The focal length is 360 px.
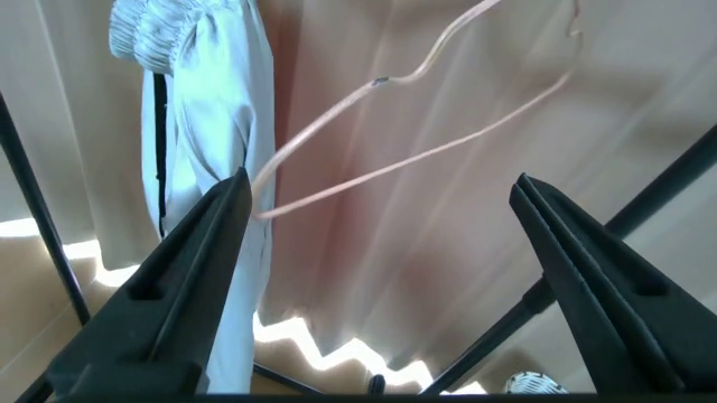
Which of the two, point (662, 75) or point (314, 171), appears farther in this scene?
point (314, 171)

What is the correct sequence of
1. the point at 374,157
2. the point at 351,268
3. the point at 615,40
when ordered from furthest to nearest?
the point at 351,268 → the point at 374,157 → the point at 615,40

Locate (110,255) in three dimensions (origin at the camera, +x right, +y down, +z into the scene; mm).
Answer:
(-607, 132, 879)

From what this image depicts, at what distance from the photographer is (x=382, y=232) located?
64.3 centimetres

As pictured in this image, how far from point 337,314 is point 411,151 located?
513 millimetres

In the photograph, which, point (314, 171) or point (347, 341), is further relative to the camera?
point (347, 341)

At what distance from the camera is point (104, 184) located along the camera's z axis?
736 millimetres

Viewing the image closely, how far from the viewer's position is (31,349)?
79.0 cm

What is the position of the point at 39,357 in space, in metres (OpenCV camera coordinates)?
(-0.704, 0.346, 0.788)

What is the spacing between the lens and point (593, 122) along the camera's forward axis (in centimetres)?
43.8

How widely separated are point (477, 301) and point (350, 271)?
26.8 cm

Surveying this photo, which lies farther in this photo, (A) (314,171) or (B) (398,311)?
(B) (398,311)

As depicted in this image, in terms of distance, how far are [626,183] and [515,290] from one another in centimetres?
28.4

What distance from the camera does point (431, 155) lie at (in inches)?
20.07

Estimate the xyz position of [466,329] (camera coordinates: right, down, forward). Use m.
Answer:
(0.247, 0.287, 0.807)

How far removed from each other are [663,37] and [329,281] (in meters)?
0.660

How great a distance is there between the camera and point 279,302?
2.920 feet

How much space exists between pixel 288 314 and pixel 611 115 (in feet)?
2.605

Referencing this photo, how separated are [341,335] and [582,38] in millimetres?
822

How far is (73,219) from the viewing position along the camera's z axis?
0.845 metres

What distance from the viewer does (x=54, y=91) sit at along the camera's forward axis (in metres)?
0.594

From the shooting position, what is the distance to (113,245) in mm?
853

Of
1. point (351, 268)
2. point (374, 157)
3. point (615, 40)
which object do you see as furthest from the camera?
point (351, 268)
